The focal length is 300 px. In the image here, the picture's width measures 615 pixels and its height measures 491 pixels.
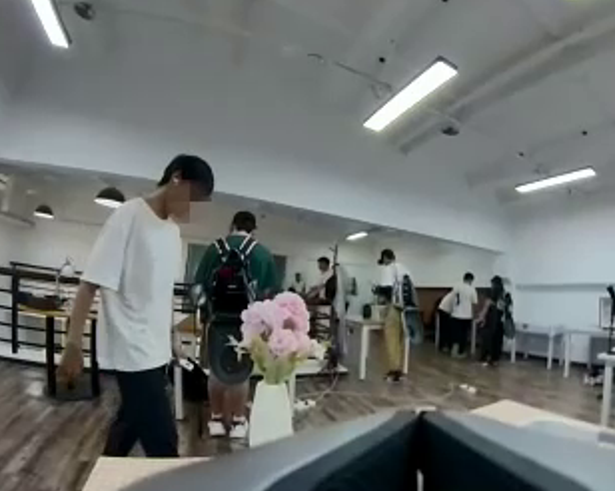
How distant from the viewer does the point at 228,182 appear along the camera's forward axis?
3.598 metres

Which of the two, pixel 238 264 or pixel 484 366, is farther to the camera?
pixel 484 366

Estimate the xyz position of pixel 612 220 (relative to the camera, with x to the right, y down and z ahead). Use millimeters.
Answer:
(4312, -445, 2906)

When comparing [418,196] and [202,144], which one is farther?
[418,196]

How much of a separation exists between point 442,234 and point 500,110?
6.566ft

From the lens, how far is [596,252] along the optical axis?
3089 mm

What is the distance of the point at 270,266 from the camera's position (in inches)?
82.93

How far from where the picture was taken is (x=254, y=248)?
2.086m

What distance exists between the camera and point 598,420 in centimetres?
156.6

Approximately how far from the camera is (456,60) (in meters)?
2.532

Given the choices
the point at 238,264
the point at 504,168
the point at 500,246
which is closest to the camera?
the point at 238,264

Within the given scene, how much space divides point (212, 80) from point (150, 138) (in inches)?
39.54

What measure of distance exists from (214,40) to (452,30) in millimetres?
2499

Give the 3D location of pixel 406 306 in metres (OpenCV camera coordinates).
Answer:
(1.117, 0.713, 3.307)

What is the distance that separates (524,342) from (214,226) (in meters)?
5.948

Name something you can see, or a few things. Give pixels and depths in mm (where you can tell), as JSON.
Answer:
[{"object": "white shirt", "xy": [146, 300]}, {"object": "flower vase", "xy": [276, 352], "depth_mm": 478}]

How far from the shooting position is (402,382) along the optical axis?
3.154 meters

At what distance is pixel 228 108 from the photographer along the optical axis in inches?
143.25
